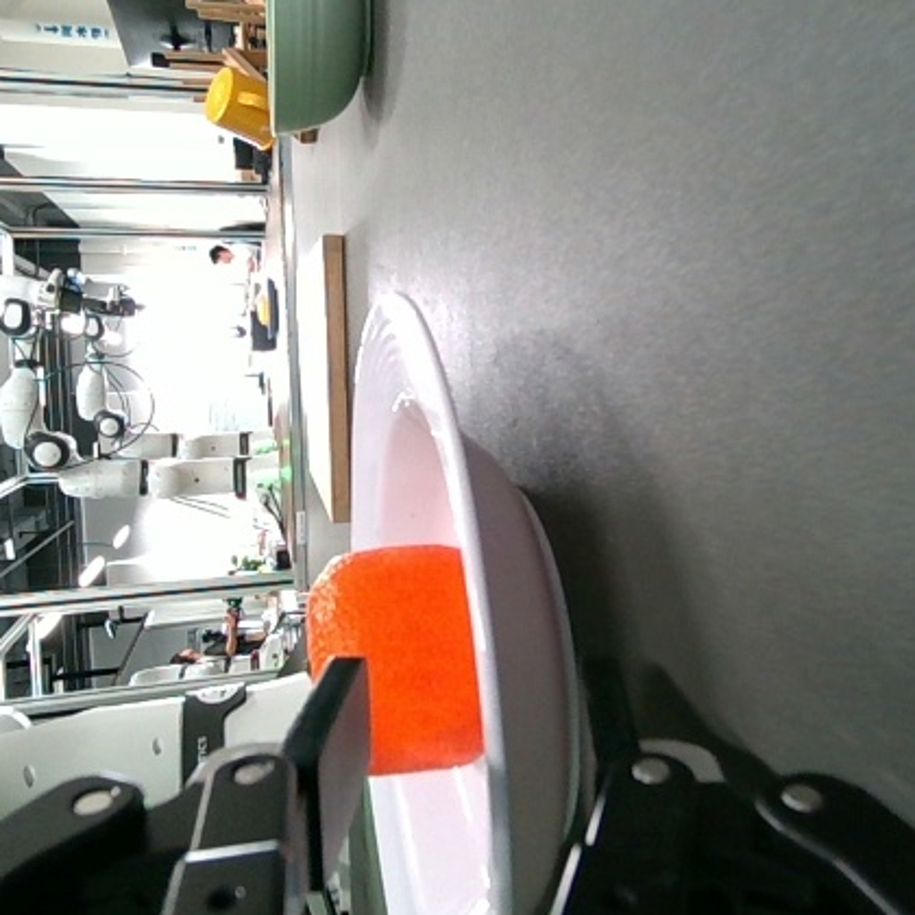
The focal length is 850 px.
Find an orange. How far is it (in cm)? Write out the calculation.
Pixel: (404, 656)
Opposite edges: (379, 547), (404, 774)
Size in the image = √((404 - 379)² + (774 - 547)²) = 228 px
Real size ≈ 5.6 cm
Depth = focal length · real size / size in the image = 850 · 5.6 / 228 = 20.9 cm
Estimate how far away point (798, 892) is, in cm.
10.0
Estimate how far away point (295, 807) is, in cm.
11.4
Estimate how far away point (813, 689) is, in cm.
11.6
